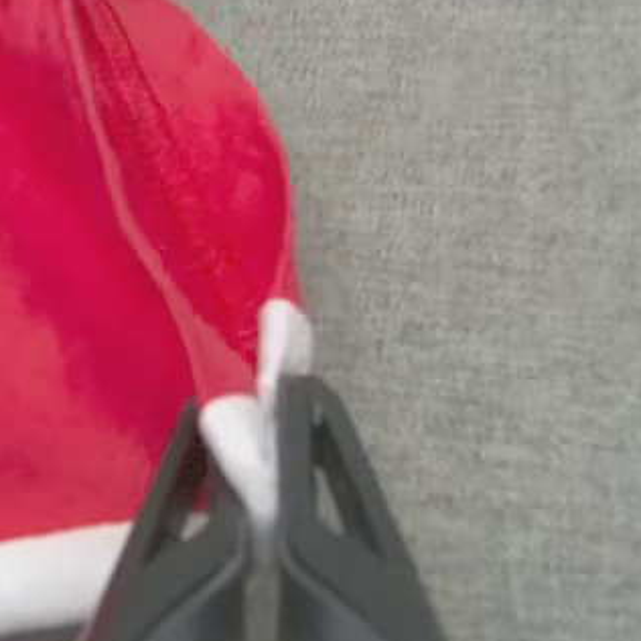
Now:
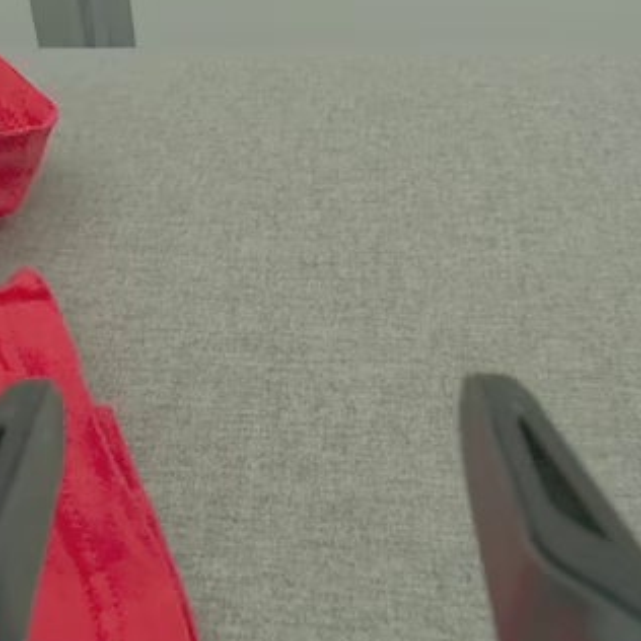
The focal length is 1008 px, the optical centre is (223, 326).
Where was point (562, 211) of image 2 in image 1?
out of view
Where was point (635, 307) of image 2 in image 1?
out of view
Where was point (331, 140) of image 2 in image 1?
out of view
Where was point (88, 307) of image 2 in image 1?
out of view
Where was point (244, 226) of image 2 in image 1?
out of view
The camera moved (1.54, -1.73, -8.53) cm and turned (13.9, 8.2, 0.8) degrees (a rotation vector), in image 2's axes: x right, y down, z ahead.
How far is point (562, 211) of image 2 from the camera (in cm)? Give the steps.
In image 1: out of view, so can't triangulate
Depth ≈ 30.8 cm
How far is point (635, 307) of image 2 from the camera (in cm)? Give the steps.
In image 1: out of view, so can't triangulate
Depth ≈ 27.0 cm
